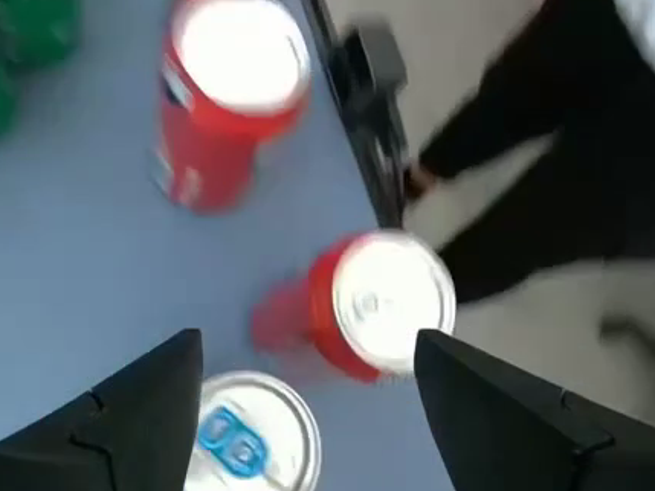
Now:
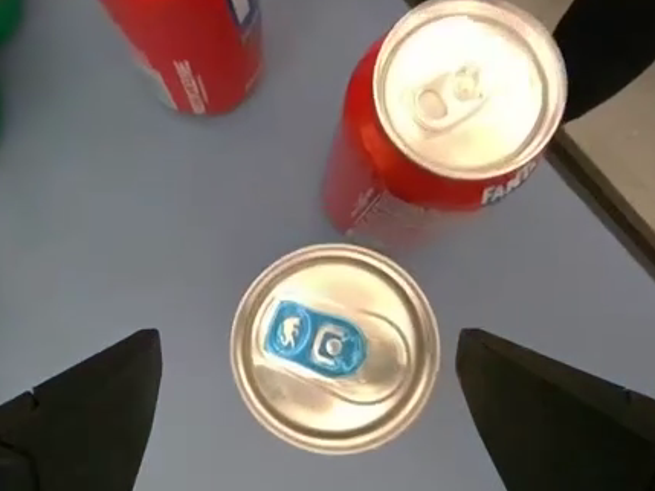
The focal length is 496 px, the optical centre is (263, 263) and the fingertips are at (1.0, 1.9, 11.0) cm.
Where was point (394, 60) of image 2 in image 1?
[350, 261]
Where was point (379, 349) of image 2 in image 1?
[273, 468]
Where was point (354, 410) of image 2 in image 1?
out of view
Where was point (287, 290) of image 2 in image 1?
[227, 398]
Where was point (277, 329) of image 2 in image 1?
[209, 425]
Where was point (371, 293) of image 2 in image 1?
[284, 425]
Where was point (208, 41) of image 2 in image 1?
[222, 168]
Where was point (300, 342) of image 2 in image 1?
[221, 439]
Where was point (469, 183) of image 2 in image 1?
[372, 368]
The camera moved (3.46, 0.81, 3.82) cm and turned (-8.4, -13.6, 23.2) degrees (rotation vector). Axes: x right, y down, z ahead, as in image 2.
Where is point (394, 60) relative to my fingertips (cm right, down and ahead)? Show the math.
Match in image 1: (350, 261)
Lens distortion: small
Without the rotation = (350, 261) rotated by (8.4, 13.6, -23.2) degrees = (454, 124)
Disparity in y = 124 - 60 = 64 px
Pixels from centre = 124 - 263 = -139 px
Depth = (focal length * move down - pixels from centre * move ahead) / disparity = (496 * 0.81 - (-139) * 3.82) / 64 = (401.76 - (-530.98)) / 64 = 932.74 / 64 = 14.6 cm
Right of the camera = (x - centre x) * depth / focal length = (394 - 263) * 14.6 / 496 = 3.9 cm
Down from the camera = (y - centre y) * depth / focal length = (60 - 263) * 14.6 / 496 = -6.0 cm
Offset = (right, down, depth) - fingertips = (3.9, -6.0, 14.6) - (1.0, 1.9, 11.0) = (2.9, -7.9, 3.6) cm
If I closed now, would that point be between the fingertips? no
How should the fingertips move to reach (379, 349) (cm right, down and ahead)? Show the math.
Match in image 1: (273, 468)
Lens distortion: small
Without the rotation = (273, 468) rotated by (8.4, 13.6, -23.2) degrees = (455, 353)
Disparity in x = 455 - 379 = 76 px
Pixels from centre = 455 - 263 = 192 px
Depth = (focal length * move right - pixels from centre * move ahead) / disparity = (496 * 3.46 - 192 * 3.82) / 76 = (1716.16 - 733.44) / 76 = 982.72 / 76 = 12.9 cm
Right of the camera = (x - centre x) * depth / focal length = (379 - 263) * 12.9 / 496 = 3.0 cm
Down from the camera = (y - centre y) * depth / focal length = (349 - 263) * 12.9 / 496 = 2.2 cm
Offset = (right, down, depth) - fingertips = (3.0, 2.2, 12.9) - (1.0, 1.9, 11.0) = (2.0, 0.3, 1.9) cm
If I closed now, would that point be between the fingertips? no
